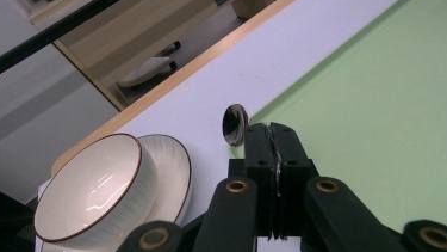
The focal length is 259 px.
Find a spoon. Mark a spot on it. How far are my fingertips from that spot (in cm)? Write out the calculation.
Where the fingertips would meet: at (264, 145), depth ≈ 11.2 cm
Spoon: at (235, 125), depth ≈ 21.2 cm
Ahead = object depth - fingertip depth = 21.2 - 11.2 = 10.0 cm
Right of the fingertips ≈ -1.4 cm
Down from the fingertips ≈ -1.0 cm
Distance = √(ahead² + right² + down²) = √(10.0² + (-1.4)² + (-1.0)²) = 10.1 cm
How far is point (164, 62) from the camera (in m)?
1.752
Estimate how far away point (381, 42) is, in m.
0.321
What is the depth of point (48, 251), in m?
0.261
